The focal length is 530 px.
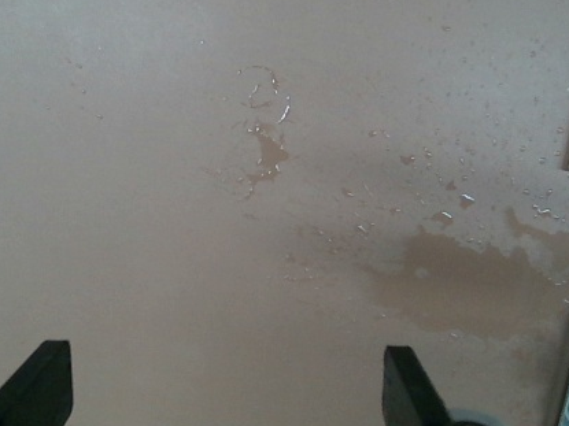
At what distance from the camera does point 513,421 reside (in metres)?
0.68

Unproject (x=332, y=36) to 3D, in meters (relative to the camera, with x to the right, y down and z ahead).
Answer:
(0.051, -0.188, 0.553)

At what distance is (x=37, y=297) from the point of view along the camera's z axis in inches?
23.67

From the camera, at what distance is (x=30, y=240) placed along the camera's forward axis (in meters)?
0.58

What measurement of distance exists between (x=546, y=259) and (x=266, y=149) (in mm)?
347

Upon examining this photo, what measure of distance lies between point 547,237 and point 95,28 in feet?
1.81

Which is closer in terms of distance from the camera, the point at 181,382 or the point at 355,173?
the point at 355,173

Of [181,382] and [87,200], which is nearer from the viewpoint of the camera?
[87,200]

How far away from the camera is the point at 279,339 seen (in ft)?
2.07

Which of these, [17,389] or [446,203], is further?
[446,203]

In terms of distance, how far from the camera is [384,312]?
2.071 ft

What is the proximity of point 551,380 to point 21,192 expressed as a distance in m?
0.66

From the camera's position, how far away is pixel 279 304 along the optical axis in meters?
0.62

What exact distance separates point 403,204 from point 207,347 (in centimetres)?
27.9

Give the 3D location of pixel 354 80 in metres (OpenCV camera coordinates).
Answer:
(0.075, -0.143, 0.566)

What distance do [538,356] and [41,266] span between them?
59.0cm

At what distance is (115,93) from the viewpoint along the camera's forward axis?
553mm

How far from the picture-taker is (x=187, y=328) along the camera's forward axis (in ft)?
2.04

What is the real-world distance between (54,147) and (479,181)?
1.542ft

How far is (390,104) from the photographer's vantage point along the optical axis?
57.4 centimetres

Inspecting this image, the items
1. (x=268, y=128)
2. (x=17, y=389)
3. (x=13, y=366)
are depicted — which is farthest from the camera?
(x=13, y=366)

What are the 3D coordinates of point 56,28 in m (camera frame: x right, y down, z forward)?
(-0.239, -0.194, 0.533)

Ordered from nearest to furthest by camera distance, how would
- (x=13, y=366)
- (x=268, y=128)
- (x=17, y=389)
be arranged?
(x=17, y=389) < (x=268, y=128) < (x=13, y=366)
